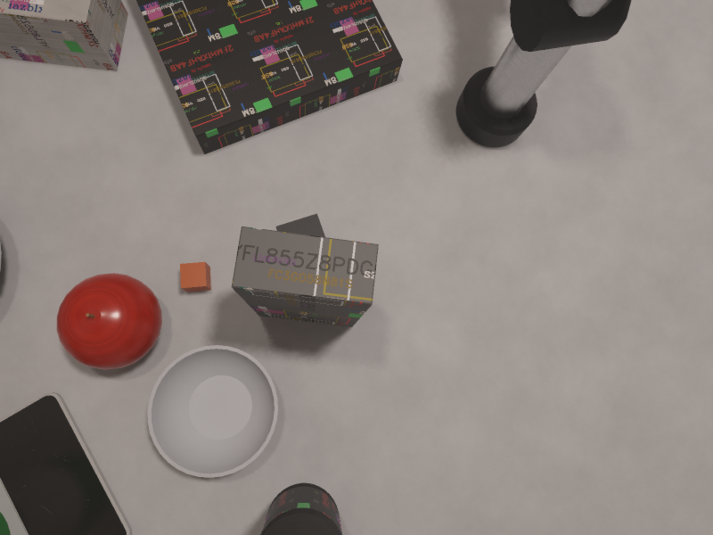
> how much further back is the cube at (195,276) compared to pixel (80,321)
6.5 cm
> Distance, the bowl at (212,411) to the cube at (195,276)?
12.1 cm
> What's the camera's distance to the box at (305,276)?
32.1 cm
> I want to know how far pixel (421,81) is from the camera.
54.5 cm
